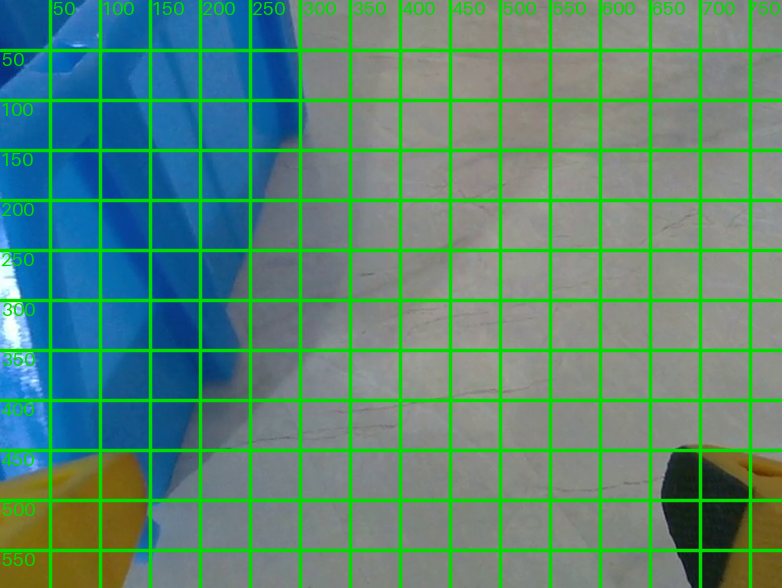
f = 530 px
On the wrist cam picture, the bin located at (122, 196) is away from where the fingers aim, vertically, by 0.038 meters up.
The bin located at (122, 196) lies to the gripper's left.
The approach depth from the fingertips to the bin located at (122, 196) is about 0.042 meters.
